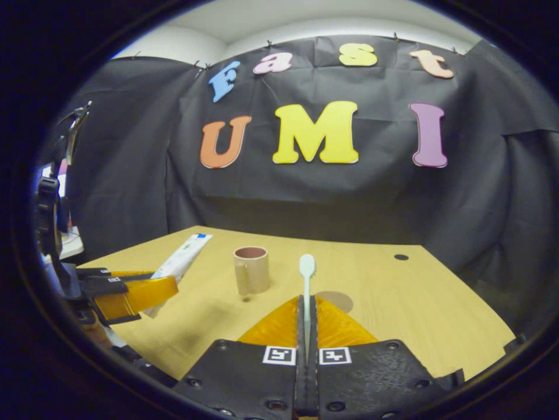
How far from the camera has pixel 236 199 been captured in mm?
890

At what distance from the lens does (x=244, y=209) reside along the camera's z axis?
877 millimetres

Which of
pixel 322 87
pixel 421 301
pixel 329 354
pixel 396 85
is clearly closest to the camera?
pixel 329 354

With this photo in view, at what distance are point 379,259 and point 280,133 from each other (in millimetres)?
704

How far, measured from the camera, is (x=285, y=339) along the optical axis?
0.259 ft

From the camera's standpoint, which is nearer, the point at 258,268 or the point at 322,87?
the point at 258,268

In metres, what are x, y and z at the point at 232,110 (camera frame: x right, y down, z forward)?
(-0.290, -0.625, 0.894)

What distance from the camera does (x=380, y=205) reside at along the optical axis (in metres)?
0.646

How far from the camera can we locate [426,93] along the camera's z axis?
17.61 inches

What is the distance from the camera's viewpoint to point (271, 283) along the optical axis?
0.411 metres

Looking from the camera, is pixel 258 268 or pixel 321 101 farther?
pixel 321 101

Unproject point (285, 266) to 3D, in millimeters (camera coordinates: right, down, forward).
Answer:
(14, 181, 512)

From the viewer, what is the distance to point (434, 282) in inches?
12.59

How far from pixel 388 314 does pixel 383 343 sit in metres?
0.289

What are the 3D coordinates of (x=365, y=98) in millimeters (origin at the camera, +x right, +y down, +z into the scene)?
(339, -543, 600)

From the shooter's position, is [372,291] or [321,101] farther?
[321,101]

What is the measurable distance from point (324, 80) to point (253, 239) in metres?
0.903

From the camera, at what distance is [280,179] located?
31.18 inches

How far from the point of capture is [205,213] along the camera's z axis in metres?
0.987

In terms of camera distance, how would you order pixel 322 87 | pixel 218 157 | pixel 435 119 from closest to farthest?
pixel 435 119 < pixel 322 87 < pixel 218 157

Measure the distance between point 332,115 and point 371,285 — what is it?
0.723 m

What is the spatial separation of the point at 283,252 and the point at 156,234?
931 mm

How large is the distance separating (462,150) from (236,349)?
87.7 cm
